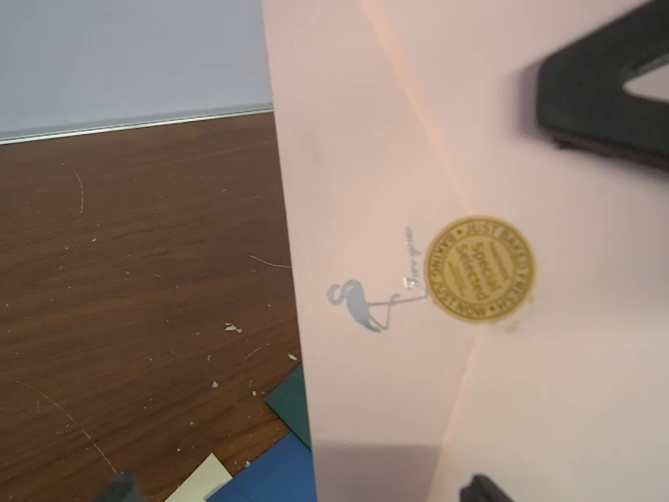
Query: In the photo, is the cream envelope at (620, 400) right or left of the gold seal at (480, 258)?
Result: Right
Query: moving the gripper 1cm forward: do the fingertips end up short of the gold seal at (480, 258)?
Result: Yes
Query: Should the gold seal at (480, 258) go down or up in the frame in order to reach the cream envelope at (620, 400)?
Result: Down
